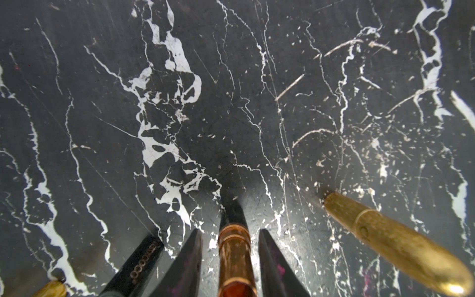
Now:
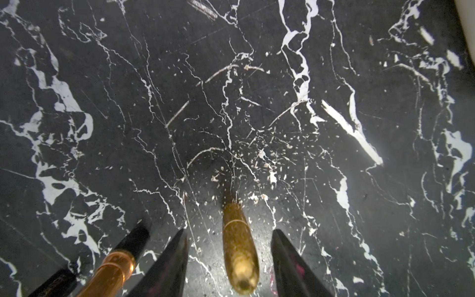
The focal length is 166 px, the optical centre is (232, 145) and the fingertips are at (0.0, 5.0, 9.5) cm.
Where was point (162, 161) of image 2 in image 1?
[267, 137]
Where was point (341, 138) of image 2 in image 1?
[467, 137]
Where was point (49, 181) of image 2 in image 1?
[150, 142]
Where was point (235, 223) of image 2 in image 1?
[375, 212]
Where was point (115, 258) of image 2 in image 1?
[236, 231]
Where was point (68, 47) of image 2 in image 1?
[186, 2]
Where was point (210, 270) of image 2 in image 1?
[302, 262]
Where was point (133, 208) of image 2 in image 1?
[231, 182]
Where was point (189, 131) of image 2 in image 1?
[300, 108]
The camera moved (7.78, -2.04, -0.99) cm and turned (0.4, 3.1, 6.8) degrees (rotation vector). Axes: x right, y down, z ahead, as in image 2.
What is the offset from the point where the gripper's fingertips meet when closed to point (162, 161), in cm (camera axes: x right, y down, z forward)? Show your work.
Same point in image 1: (267, 137)
Lens distortion: small
With the camera's turn undone = (267, 137) rotated by (-0.4, -3.1, -6.8) degrees = (257, 135)
Shift in x = 257 − 162 = 95 px
Pixels from centre = 257 − 232 = 25 px
Depth = (focal length × move right − pixels from centre × move ahead) / shift = (166 × 7.78 − 25 × (-0.99)) / 95 = (1291.48 − (-24.75)) / 95 = 1316.23 / 95 = 13.9 cm
Right of the camera = (x − centre x) × depth / focal length = (162 − 232) × 13.9 / 166 = -5.9 cm
Down from the camera = (y − centre y) × depth / focal length = (161 − 145) × 13.9 / 166 = 1.3 cm
Offset = (right, down, depth) − fingertips = (-5.9, 1.3, 13.9) − (0.0, 5.0, 9.5) = (-5.9, -3.7, 4.4) cm
If I closed now, would that point be between the fingertips? no
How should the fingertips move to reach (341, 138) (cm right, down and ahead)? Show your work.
Same point in image 1: (467, 137)
Lens distortion: small
With the camera's turn undone = (467, 137) rotated by (-0.4, -3.1, -6.8) degrees = (439, 113)
Shift in x = 439 − 341 = 98 px
Pixels from centre = 439 − 232 = 207 px
Depth = (focal length × move right − pixels from centre × move ahead) / shift = (166 × 7.78 − 207 × (-0.99)) / 98 = (1291.48 − (-204.93)) / 98 = 1496.41 / 98 = 15.3 cm
Right of the camera ≈ 10.1 cm
Down from the camera ≈ -0.5 cm
Offset = (right, down, depth) − fingertips = (10.1, -0.5, 15.3) − (0.0, 5.0, 9.5) = (10.1, -5.5, 5.8) cm
If I closed now, would that point be between the fingertips? no
